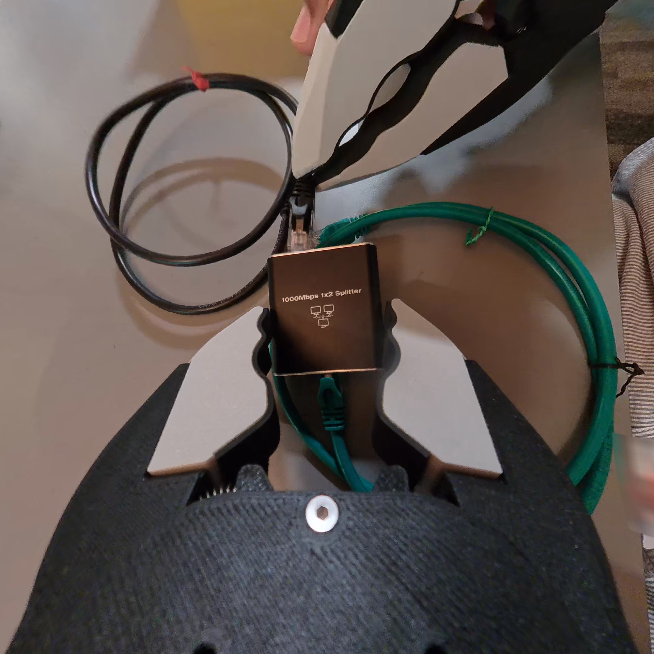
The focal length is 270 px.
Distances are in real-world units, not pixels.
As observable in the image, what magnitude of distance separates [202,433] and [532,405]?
149 millimetres

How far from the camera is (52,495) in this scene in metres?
0.152

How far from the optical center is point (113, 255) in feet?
0.630

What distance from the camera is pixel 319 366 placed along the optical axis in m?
0.123

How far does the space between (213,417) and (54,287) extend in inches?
8.04

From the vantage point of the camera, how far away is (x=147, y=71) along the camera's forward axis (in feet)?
0.790

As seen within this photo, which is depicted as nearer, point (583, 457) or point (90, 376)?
point (583, 457)

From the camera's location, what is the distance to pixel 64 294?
188 millimetres

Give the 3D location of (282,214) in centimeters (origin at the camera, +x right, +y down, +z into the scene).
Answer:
(-2.6, -6.5, 15.9)

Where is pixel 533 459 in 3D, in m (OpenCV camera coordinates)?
(0.047, 0.030, 0.063)

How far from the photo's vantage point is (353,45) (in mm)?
93

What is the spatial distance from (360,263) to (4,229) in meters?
0.280

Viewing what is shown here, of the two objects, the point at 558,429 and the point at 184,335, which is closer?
the point at 558,429

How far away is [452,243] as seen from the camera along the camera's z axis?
164 millimetres

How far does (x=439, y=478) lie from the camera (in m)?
0.062

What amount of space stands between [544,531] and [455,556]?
0.020 m

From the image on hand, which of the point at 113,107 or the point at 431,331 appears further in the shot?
the point at 113,107
